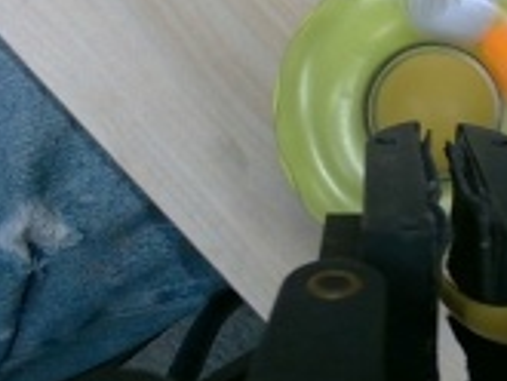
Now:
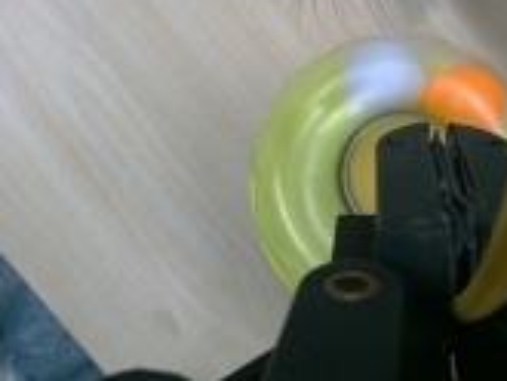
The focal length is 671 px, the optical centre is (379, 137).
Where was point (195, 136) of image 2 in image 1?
out of view
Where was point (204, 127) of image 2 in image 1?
out of view
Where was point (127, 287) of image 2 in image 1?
[186, 114]
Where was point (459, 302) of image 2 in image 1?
on the gripper
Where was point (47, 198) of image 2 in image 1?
[90, 16]
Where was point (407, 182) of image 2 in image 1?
on the gripper
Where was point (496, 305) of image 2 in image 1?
on the gripper
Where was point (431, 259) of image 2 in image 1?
on the gripper
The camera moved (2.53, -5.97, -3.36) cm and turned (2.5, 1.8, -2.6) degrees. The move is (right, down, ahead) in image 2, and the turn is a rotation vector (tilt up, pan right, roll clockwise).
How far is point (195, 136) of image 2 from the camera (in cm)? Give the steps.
Match in image 1: out of view, so can't triangulate
Depth ~ 26.1 cm
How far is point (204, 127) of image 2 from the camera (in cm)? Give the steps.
Match in image 1: out of view, so can't triangulate
Depth ~ 26.1 cm
